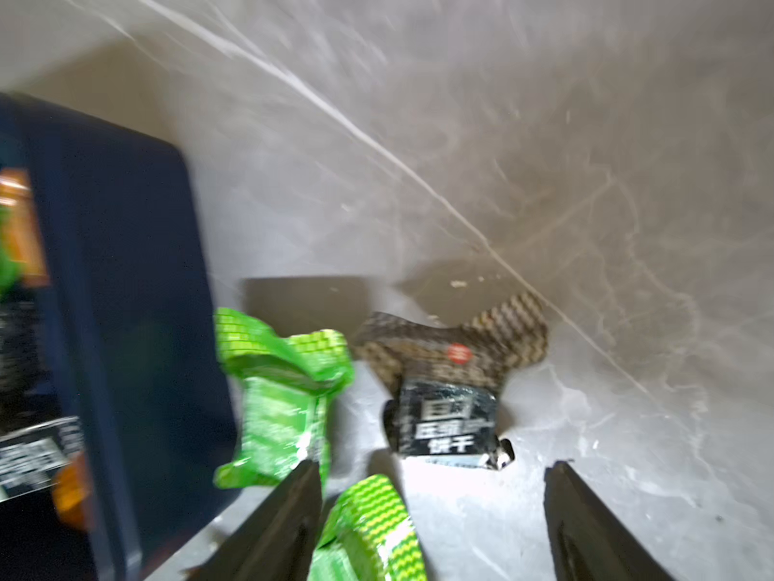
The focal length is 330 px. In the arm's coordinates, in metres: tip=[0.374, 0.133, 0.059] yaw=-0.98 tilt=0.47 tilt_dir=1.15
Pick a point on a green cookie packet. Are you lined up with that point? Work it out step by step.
Green cookie packet: pixel (296, 372)
Going straight down, the gripper lands at: (445, 433)
Gap right in the image ≈ -0.069 m
Gap up in the image ≈ 0.014 m
Image right, in the arm's axes = (cos(yaw), sin(yaw)) = (cos(-0.98), sin(-0.98)) = (0.557, -0.830)
Image up, in the arm's axes = (-sin(yaw), cos(yaw)) = (0.830, 0.557)
Move = gap right * image right + gap up * image up = -0.069 * (0.557, -0.830) + 0.014 * (0.830, 0.557) = (-0.027, 0.065) m
New position = tip + move = (0.374, 0.133) + (-0.027, 0.065) = (0.347, 0.198) m
Distance to move = sqrt((-0.027)^2 + 0.065^2) = 0.070 m
Lined up (within 0.02 m)? 0.070 >= 0.02, so no
